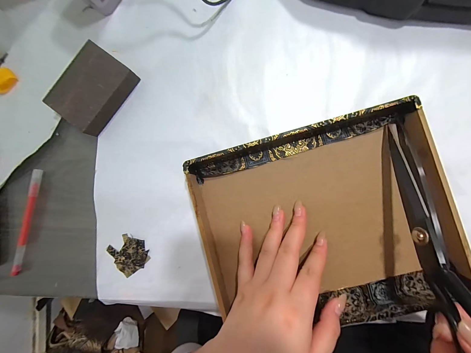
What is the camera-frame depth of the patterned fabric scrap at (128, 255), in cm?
27.1
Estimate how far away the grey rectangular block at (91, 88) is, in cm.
27.1
